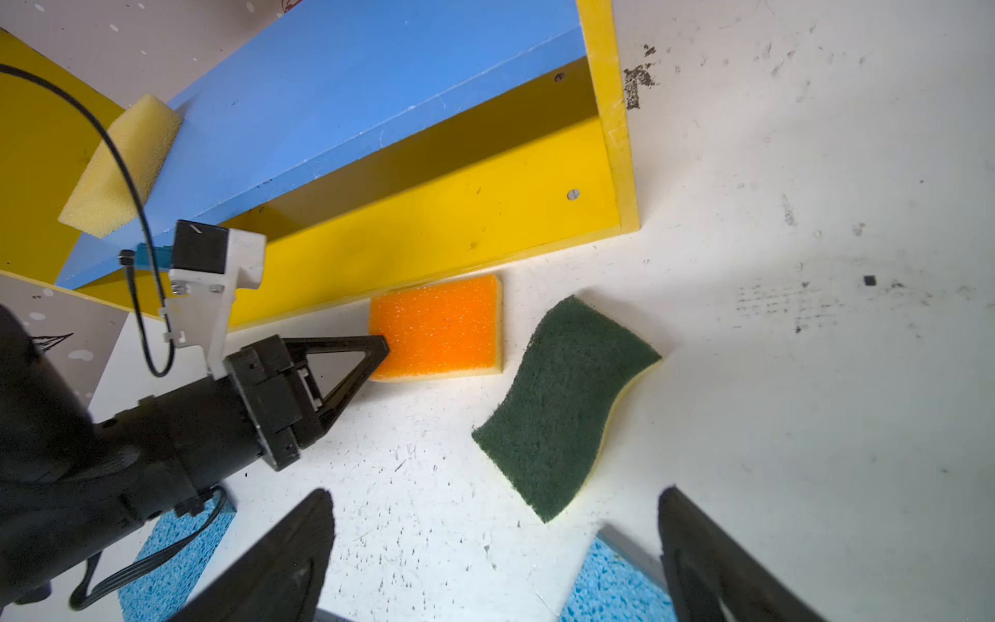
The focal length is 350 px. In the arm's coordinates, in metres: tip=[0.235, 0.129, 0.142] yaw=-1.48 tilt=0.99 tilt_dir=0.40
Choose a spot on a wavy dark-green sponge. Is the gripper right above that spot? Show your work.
Wavy dark-green sponge: at (566, 403)
Spot straight below the gripper: (593, 499)
Error right in the image ≈ -0.006 m
Error up in the image ≈ 0.048 m
Image right, in the arm's axes = (cos(yaw), sin(yaw)) = (cos(-1.48), sin(-1.48)) = (0.091, -0.996)
Image up, in the arm's axes = (-sin(yaw), cos(yaw)) = (0.996, 0.091)
Move = error right * image right + error up * image up = -0.006 * (0.091, -0.996) + 0.048 * (0.996, 0.091) = (0.047, 0.010) m
New position = tip + move = (0.235, 0.129) + (0.047, 0.010) = (0.282, 0.139) m
Length of the move = sqrt(0.047^2 + 0.010^2) = 0.048 m
Lined up (within 0.02 m)? 0.048 >= 0.02, so no
